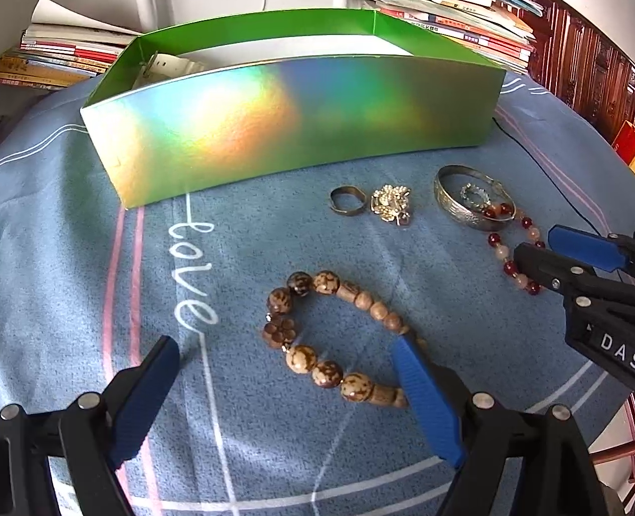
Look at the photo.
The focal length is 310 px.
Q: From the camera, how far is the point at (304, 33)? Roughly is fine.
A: 11 in.
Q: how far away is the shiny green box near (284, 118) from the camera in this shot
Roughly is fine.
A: 6 in.
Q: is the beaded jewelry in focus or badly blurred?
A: mostly in focus
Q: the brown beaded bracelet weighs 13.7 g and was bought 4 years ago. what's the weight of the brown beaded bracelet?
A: it weighs 13.7 g.
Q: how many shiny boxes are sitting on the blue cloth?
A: just one
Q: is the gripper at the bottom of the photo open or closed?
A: it's open, with its two fingers spread well apart.
